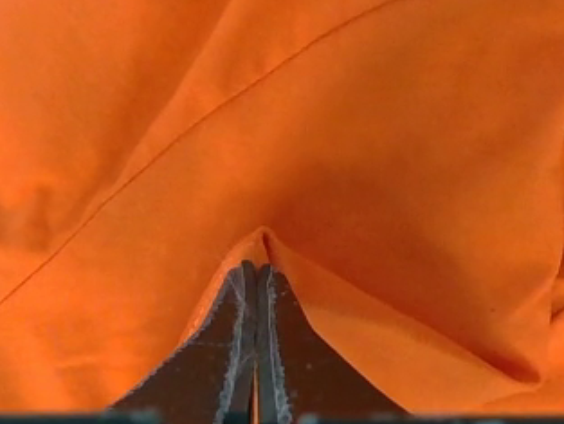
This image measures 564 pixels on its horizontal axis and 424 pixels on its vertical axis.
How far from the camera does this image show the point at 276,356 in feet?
0.322

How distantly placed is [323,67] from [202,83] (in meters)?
0.029

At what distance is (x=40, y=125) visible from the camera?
17.8 centimetres

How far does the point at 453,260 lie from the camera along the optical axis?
0.159 metres

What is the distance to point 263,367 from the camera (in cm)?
9.6

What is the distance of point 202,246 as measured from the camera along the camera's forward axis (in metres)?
0.178

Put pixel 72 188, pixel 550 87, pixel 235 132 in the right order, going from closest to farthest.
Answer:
1. pixel 550 87
2. pixel 235 132
3. pixel 72 188

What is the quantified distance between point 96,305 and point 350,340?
0.231 feet

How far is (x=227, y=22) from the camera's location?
155 mm

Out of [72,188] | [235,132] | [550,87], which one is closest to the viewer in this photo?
[550,87]

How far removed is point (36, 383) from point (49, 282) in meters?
0.032

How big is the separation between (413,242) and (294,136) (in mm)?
36

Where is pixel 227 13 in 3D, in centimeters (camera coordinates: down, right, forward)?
(-4.4, -1.2, 15.5)

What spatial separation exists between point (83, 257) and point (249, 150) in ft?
0.182

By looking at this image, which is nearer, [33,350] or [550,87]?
[550,87]

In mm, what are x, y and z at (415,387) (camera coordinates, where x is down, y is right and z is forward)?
(40, 31, 165)

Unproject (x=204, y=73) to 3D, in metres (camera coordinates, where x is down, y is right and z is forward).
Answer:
(-0.032, -0.018, 0.161)

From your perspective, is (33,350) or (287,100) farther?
(33,350)

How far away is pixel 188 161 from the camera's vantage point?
0.554 feet

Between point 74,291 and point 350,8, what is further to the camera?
point 74,291

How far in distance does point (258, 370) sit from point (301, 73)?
8.0 centimetres

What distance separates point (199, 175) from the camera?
0.556 ft

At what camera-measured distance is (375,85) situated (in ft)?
0.499
